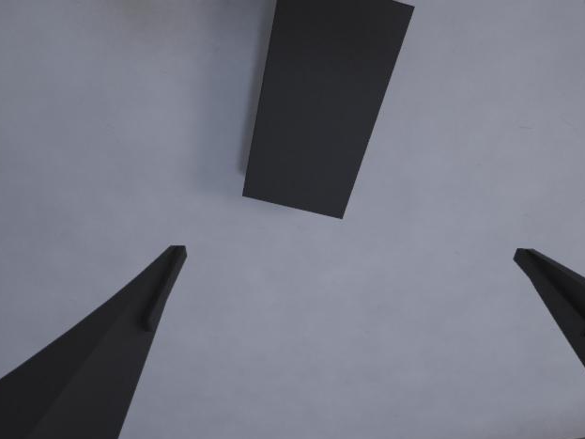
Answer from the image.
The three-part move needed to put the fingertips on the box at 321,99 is 0.2 centimetres left, 2.0 centimetres up and 14.1 centimetres forward.
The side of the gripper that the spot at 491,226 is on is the right.
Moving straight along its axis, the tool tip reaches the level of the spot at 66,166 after 17.9 centimetres.
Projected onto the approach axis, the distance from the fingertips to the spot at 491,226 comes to 16.5 centimetres.
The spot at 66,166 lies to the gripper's left.
